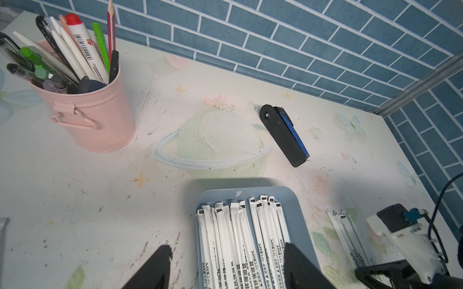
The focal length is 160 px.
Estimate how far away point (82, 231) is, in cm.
21.4
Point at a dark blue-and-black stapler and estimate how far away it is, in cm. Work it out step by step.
Location: (284, 136)
Opposite edges: (266, 104), (304, 162)
Apparent size = √((304 - 266)² + (162 - 104)²) = 69 px
True size ≈ 15.5 cm
Distance from the camera = focal length · true size / apparent size = 160 · 15.5 / 69 = 35.9 cm
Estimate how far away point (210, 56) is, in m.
0.469
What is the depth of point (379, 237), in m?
0.372
